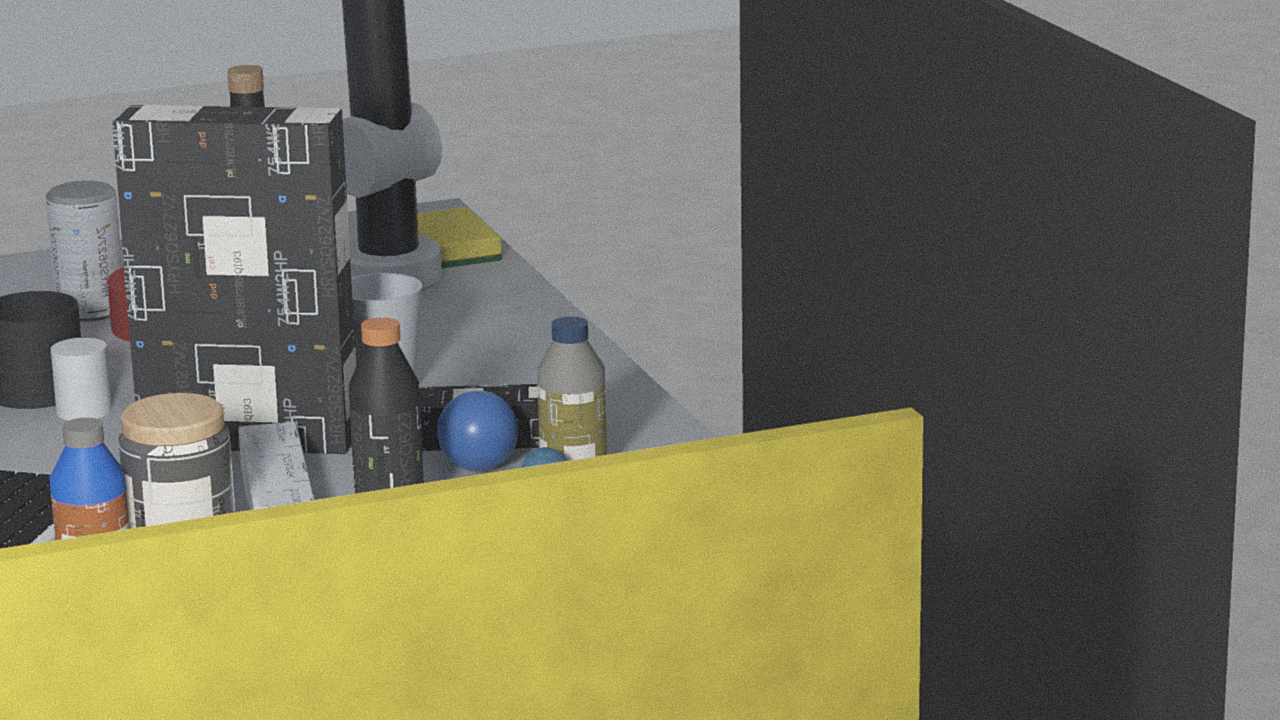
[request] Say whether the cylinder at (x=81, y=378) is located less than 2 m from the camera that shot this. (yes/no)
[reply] No.
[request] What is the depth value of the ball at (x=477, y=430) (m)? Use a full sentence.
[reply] The depth at the ball at (x=477, y=430) is 2.49 m.
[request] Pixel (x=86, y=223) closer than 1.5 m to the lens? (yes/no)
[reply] No.
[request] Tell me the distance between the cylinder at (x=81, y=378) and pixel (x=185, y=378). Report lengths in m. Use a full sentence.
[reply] A straight line from the cylinder at (x=81, y=378) to pixel (x=185, y=378) would be 0.13 m long.
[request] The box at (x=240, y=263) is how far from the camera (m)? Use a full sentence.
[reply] The box at (x=240, y=263) sits 2.52 m from the camera.
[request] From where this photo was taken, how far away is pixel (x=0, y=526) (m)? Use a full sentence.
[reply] Relative to the camera, pixel (x=0, y=526) sits at a depth of 2.40 m.
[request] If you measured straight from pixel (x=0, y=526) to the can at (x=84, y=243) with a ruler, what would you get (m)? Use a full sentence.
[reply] In the real scene, pixel (x=0, y=526) and the can at (x=84, y=243) are separated by 0.52 m, point to point.
